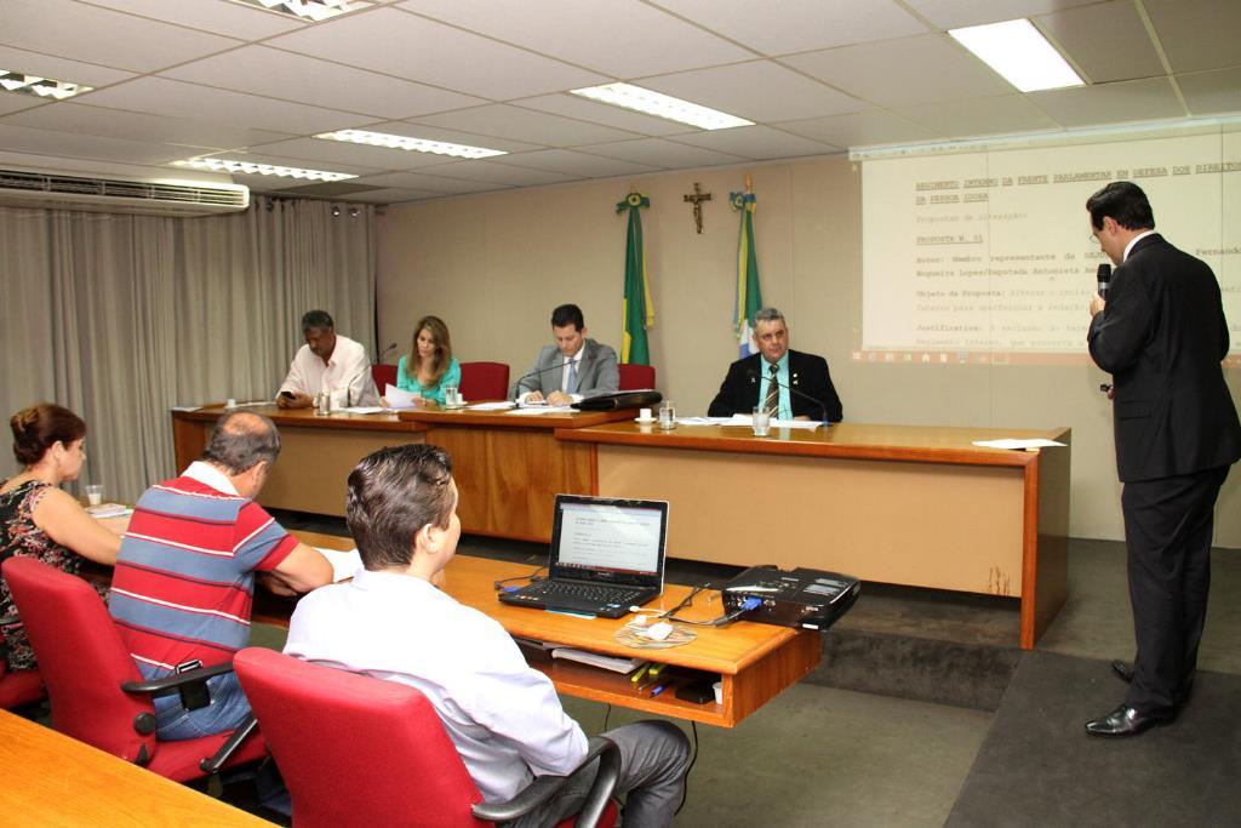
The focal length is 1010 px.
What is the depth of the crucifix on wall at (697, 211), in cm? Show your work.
Opposite edges: (708, 191), (697, 234)
Physical span ≈ 29.7 cm
Span in the image = sqrt((708 - 697)^2 + (234 - 191)^2) = 44 px
Depth = focal length * physical span / span in the image = 1010 * 29.7 / 44 = 681.8 cm
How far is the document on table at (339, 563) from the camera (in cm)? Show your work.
Opposite edges: (315, 548), (363, 567)
Physical span ≈ 13.9 cm
Span in the image = sqrt((363 - 315)^2 + (567 - 548)^2) = 52 px
Depth = focal length * physical span / span in the image = 1010 * 13.9 / 52 = 270.0 cm
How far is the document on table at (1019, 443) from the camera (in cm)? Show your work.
Opposite edges: (972, 444), (1065, 444)
Physical span ≈ 33.6 cm
Span in the image = 1065 - 972 = 93 px
Depth = focal length * physical span / span in the image = 1010 * 33.6 / 93 = 364.9 cm
